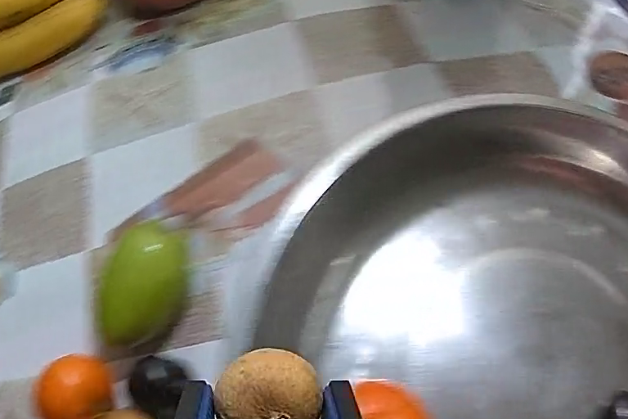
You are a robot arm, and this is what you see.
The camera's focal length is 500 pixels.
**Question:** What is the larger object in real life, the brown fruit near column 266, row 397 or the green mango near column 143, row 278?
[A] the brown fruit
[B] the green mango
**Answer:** B

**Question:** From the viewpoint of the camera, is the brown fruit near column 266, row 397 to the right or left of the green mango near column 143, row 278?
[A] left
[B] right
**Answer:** B

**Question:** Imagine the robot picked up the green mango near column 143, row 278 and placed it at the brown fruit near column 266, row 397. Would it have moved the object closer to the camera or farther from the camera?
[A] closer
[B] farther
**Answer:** A

